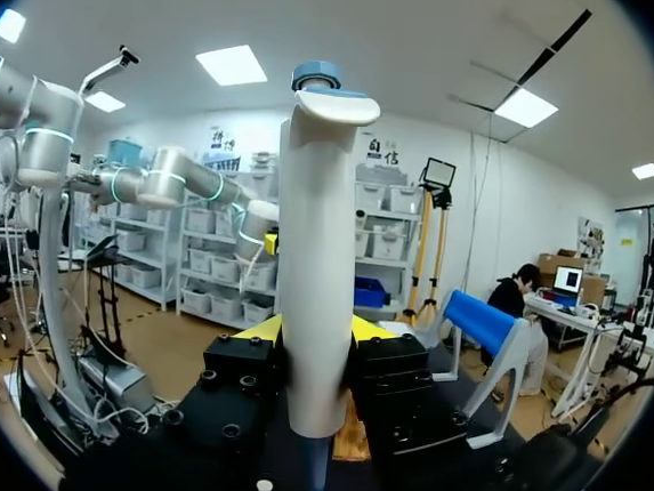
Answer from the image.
1. Which sits in front relative to the camera, the spot at pixel 490,166 or the spot at pixel 376,63?
Should be the spot at pixel 376,63.
2. Estimate the distance from the camera to the spot at pixel 477,182.
Roughly 2.46 m.
3. How far away does the spot at pixel 410,233 sit from the point where this was shot?
Around 2.40 m.
4. How far is the spot at pixel 410,233 from the spot at pixel 490,166?
I get 1.50 m.
5. The spot at pixel 502,162 closer than 1.1 m to the lens? (yes/no)
no
6. At what distance from the camera does the spot at pixel 426,214 appear?
The camera is 1.92 m from the spot at pixel 426,214.
7. Measure the straight-line distance from the spot at pixel 376,63 to the spot at pixel 426,214.
Just about 1.40 m.
8. From this vantage point, how far off is the spot at pixel 202,230?
Depth: 2.21 m.
